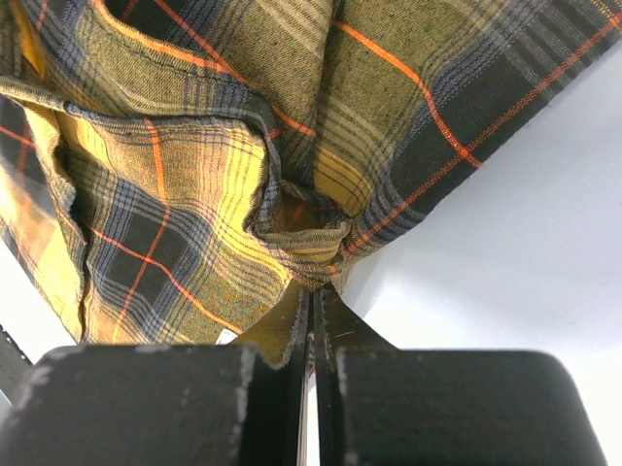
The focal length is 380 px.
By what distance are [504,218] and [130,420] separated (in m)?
0.130

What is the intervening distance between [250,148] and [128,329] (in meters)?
0.160

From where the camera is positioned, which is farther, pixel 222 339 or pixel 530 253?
pixel 222 339

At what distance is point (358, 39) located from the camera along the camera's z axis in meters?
0.130

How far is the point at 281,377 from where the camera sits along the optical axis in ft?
0.144

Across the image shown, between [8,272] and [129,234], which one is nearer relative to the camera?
[129,234]

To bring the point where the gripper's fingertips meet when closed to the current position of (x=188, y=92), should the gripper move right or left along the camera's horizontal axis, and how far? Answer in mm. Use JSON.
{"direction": "left", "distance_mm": 46}

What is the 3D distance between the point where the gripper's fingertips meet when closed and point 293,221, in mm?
24

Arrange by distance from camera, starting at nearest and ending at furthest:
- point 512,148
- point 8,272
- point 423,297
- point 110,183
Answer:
point 512,148 → point 423,297 → point 110,183 → point 8,272

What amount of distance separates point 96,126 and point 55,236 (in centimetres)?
12.4

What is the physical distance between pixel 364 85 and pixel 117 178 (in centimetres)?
13.7

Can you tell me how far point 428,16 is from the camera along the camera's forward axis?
11.9 cm

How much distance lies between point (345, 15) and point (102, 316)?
0.225 m

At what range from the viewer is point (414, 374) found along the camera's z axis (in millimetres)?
33

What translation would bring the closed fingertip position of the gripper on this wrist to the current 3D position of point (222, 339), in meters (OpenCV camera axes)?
(-0.050, 0.040, 0.055)

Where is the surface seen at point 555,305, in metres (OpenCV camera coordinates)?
(0.083, 0.025, 0.131)

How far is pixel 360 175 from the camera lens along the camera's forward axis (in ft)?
0.481

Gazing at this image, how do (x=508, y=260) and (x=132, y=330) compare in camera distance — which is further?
(x=132, y=330)

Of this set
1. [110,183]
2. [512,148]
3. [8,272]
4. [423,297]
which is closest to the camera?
[512,148]

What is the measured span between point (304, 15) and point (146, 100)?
0.070 m

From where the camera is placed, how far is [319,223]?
0.154 meters

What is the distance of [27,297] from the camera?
360mm

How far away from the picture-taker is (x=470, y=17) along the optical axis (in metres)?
0.114

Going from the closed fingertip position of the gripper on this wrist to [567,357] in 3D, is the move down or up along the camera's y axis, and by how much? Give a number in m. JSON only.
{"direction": "down", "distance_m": 0.027}

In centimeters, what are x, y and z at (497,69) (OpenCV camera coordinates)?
(5.5, -5.0, 11.4)

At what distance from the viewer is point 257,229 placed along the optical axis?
147 mm

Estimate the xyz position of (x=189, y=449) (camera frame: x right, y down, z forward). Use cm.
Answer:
(-1.0, 1.7, 2.9)
